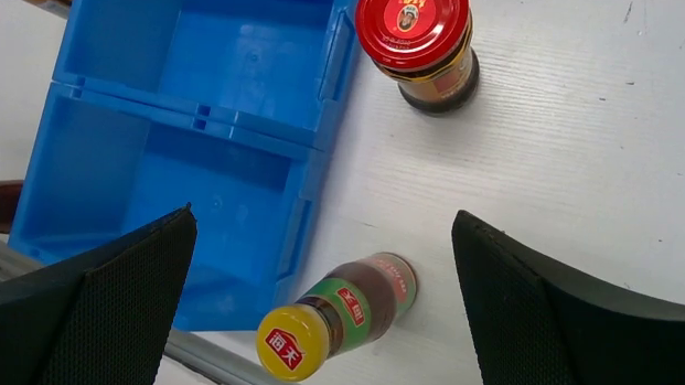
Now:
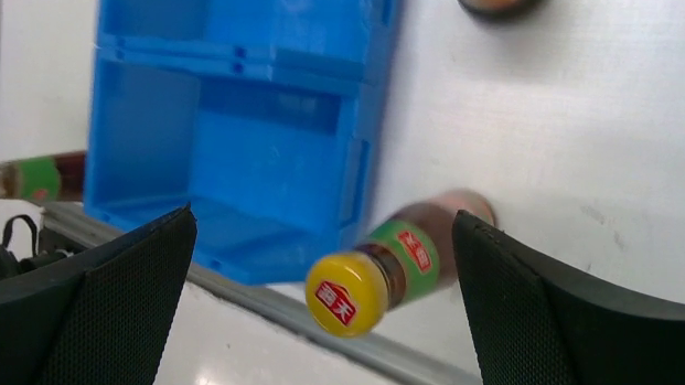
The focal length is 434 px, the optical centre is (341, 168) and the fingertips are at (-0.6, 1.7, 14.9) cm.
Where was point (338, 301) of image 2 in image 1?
[286, 347]
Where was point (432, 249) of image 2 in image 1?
[365, 305]
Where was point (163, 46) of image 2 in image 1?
[127, 93]
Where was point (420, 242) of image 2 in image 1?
[356, 298]
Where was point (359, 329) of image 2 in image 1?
[302, 373]
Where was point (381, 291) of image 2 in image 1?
[324, 340]
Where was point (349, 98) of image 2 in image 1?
[299, 162]
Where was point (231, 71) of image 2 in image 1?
[193, 125]
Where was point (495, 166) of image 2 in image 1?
[421, 233]
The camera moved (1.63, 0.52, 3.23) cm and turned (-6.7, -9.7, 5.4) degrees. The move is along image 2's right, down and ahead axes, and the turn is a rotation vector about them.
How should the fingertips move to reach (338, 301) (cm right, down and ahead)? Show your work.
In image 1: (286, 347)
Lens distortion: small
Without the rotation = (286, 347) rotated by (6.7, 9.7, -5.4) degrees = (374, 290)
Parallax in x = 374 - 338 = 36 px
Pixels from centre = 374 - 341 = 33 px
Depth = (focal length × move right - pixels from centre × move ahead) / parallax = (434 × 1.63 - 33 × 3.23) / 36 = (707.42 - 106.59) / 36 = 600.83 / 36 = 16.7 cm
Right of the camera = (x - centre x) × depth / focal length = (338 - 341) × 16.7 / 434 = -0.1 cm
Down from the camera = (y - centre y) × depth / focal length = (301 - 168) × 16.7 / 434 = 5.1 cm
From the fingertips = (right, down, depth) - fingertips = (-0.1, 5.1, 16.7) - (-0.6, 1.7, 14.9) = (0.5, 3.4, 1.8) cm
Would the fingertips close on that exact spot? no
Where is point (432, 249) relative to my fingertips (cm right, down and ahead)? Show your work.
In image 1: (365, 305)
Lens distortion: small
Without the rotation = (365, 305) rotated by (6.7, 9.7, -5.4) degrees = (449, 247)
Parallax in x = 449 - 432 = 17 px
Pixels from centre = 449 - 341 = 108 px
Depth = (focal length × move right - pixels from centre × move ahead) / parallax = (434 × 1.63 - 108 × 3.23) / 17 = (707.42 - 348.84) / 17 = 358.58 / 17 = 21.1 cm
Right of the camera = (x - centre x) × depth / focal length = (432 - 341) × 21.1 / 434 = 4.4 cm
Down from the camera = (y - centre y) × depth / focal length = (249 - 168) × 21.1 / 434 = 3.9 cm
From the fingertips = (right, down, depth) - fingertips = (4.4, 3.9, 21.1) - (-0.6, 1.7, 14.9) = (5.0, 2.2, 6.2) cm
Would the fingertips close on that exact spot? no
